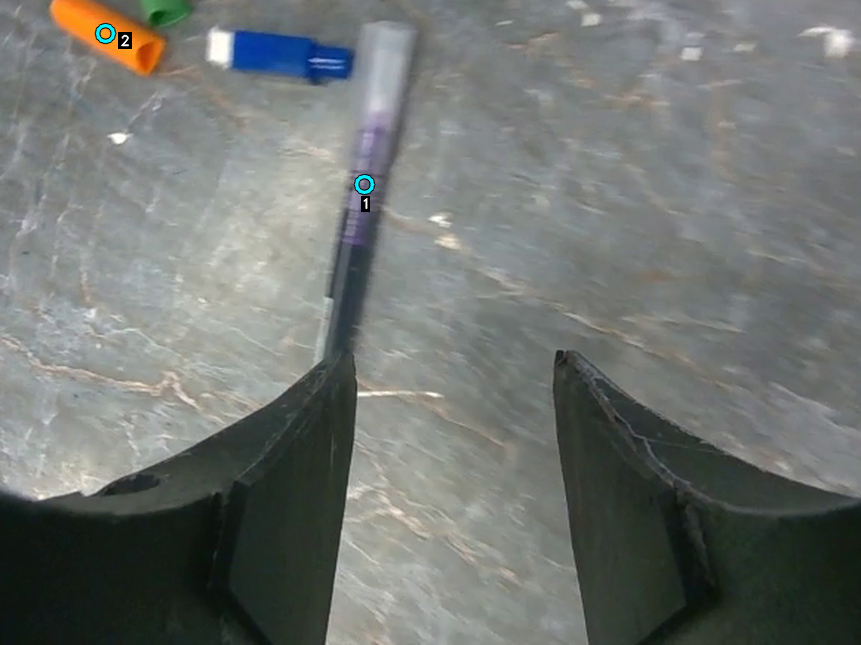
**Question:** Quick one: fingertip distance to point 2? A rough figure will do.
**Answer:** around 148 millimetres

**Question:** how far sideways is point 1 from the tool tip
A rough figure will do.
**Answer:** 29 millimetres left

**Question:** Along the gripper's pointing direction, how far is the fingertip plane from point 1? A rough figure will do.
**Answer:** around 69 millimetres

